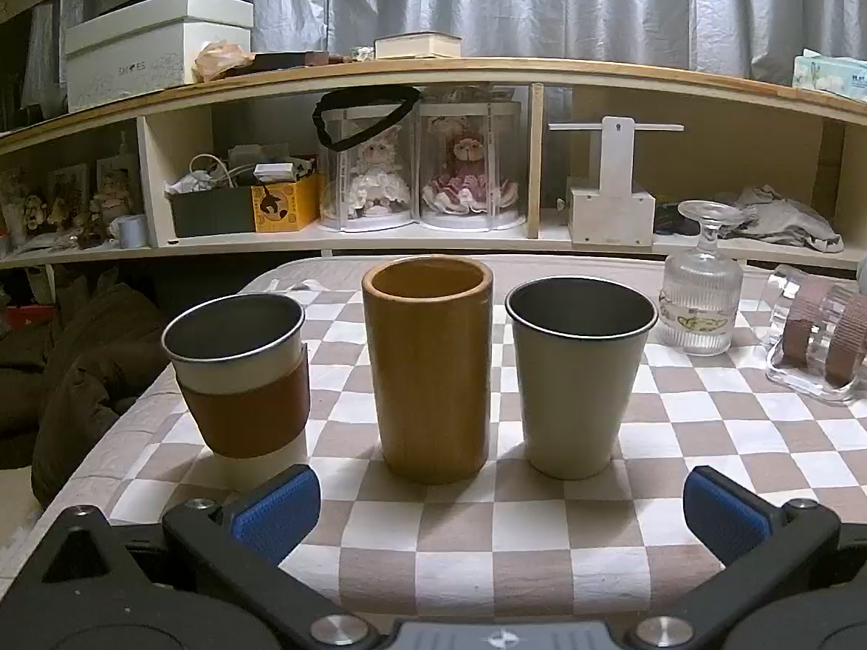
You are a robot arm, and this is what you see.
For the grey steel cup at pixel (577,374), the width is 65 mm.
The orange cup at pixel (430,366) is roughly 65 mm across.
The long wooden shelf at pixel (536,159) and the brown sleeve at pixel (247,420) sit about 649 mm from each other.
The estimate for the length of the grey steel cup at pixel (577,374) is 120 mm.
